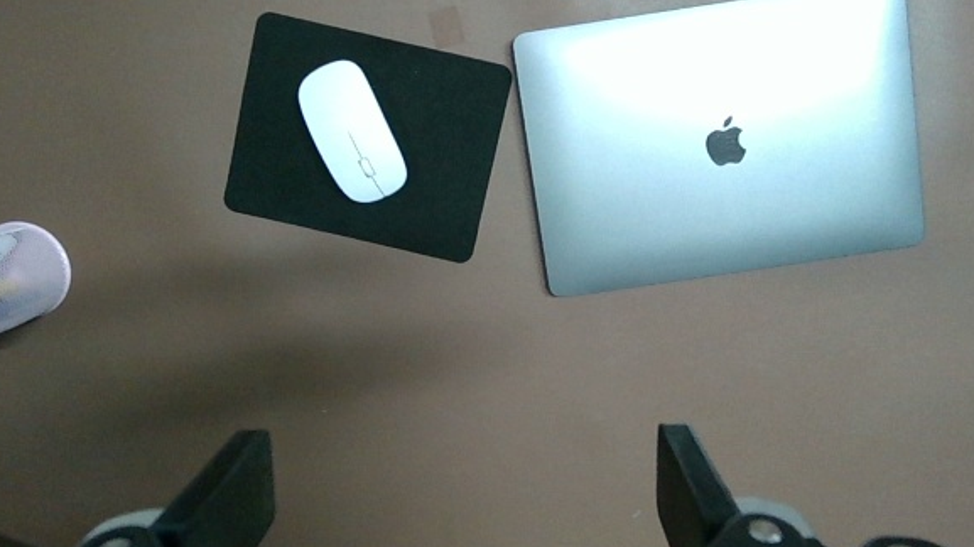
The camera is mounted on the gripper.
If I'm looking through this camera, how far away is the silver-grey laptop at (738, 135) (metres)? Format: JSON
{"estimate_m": 0.510}
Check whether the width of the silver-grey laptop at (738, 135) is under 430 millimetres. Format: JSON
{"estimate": true}
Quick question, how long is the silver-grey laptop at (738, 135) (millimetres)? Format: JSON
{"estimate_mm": 302}
